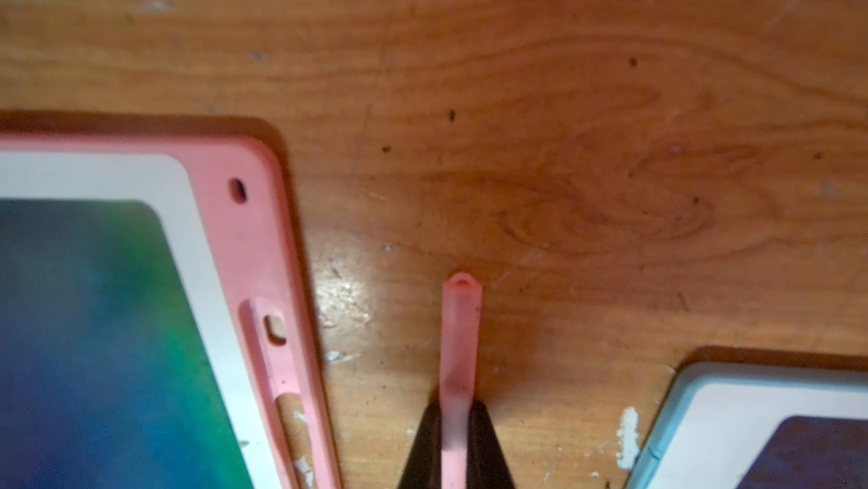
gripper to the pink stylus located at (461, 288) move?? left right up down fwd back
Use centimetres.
right: 0.0; up: 4.3; forward: 0.2
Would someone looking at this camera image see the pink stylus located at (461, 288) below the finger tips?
no
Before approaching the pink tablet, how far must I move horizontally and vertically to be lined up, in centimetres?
left: 7.7; up: 2.9
